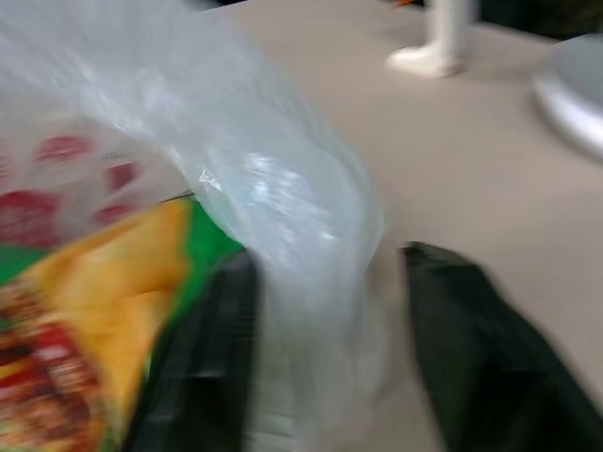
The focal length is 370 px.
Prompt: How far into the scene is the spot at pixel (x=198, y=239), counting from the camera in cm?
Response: Close to 10.3 centimetres.

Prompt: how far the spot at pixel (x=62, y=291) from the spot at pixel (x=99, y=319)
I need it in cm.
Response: About 1.5 centimetres apart.

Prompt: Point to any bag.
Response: (x=301, y=217)

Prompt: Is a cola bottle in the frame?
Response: Nope

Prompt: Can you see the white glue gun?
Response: Nope

